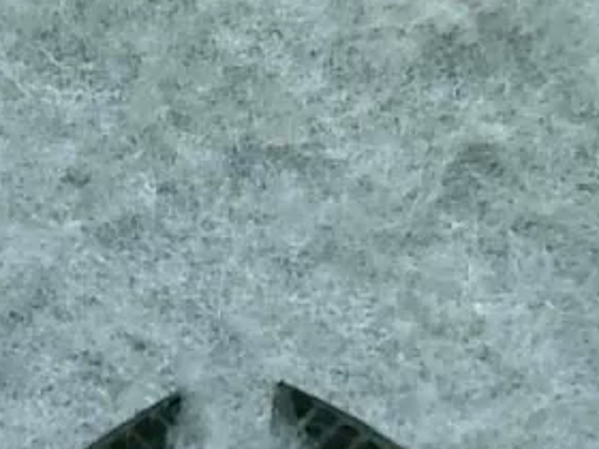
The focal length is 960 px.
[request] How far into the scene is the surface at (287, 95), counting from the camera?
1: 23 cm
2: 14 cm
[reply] 2
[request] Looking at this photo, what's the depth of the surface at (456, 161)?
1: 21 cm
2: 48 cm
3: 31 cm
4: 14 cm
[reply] 4
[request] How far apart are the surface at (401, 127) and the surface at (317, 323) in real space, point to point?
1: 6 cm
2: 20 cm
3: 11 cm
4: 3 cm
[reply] 4
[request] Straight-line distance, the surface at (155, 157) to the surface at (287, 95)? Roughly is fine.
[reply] 2 cm
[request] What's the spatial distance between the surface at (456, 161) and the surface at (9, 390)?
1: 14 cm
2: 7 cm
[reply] 2
